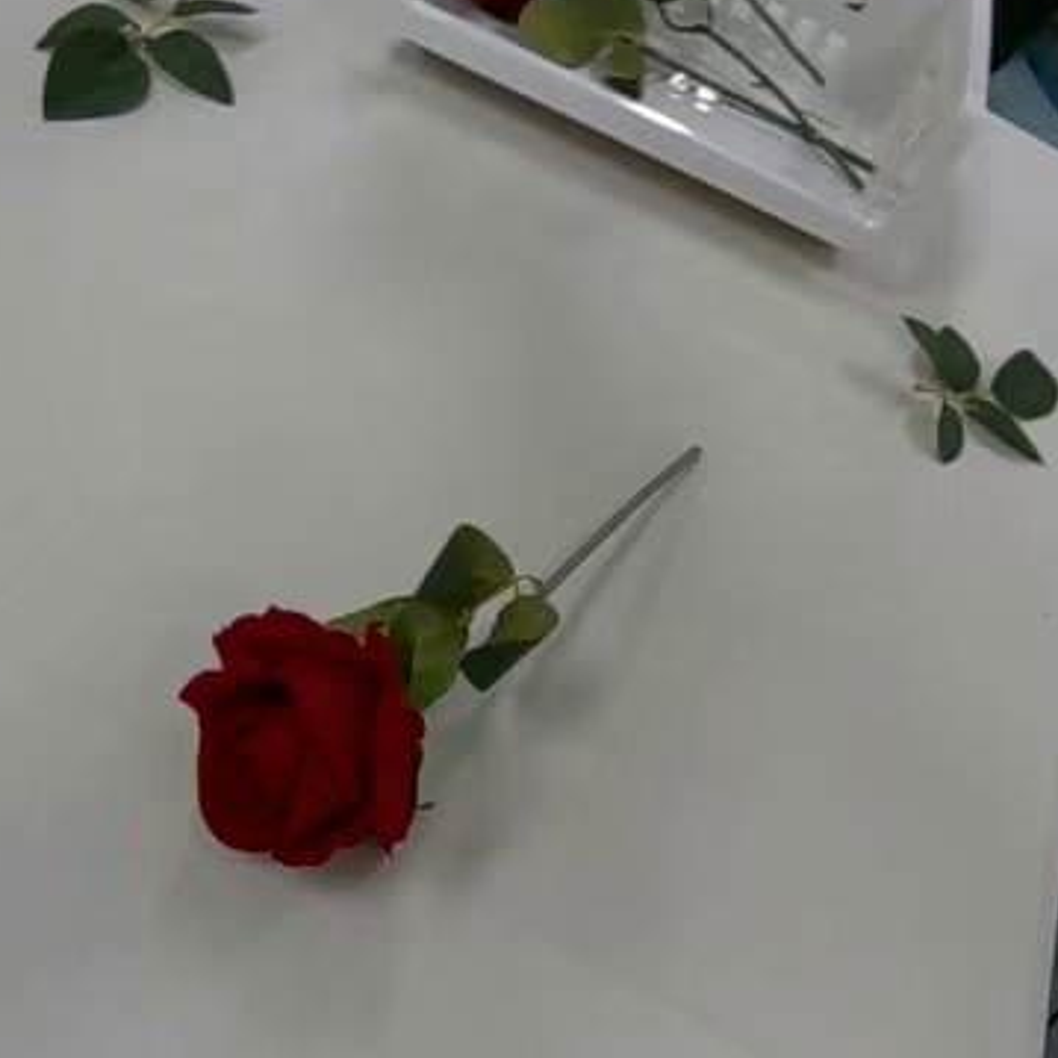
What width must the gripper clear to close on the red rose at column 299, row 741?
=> ~6.9cm
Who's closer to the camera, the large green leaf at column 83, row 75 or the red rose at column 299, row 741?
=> The red rose
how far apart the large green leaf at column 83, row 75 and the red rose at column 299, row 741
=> ~44.2cm
